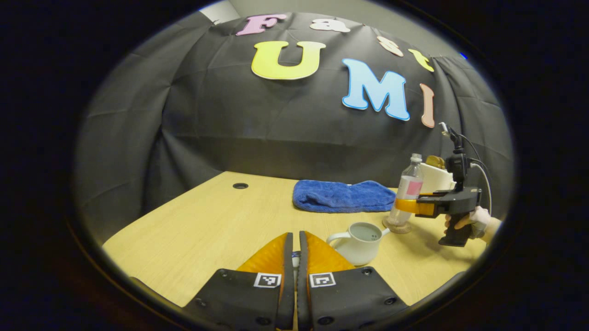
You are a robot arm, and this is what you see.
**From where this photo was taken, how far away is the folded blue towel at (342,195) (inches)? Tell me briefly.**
Somewhere near 17.4 inches.

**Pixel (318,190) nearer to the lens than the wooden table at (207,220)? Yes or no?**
No

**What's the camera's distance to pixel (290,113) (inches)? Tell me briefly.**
Roughly 23.0 inches.

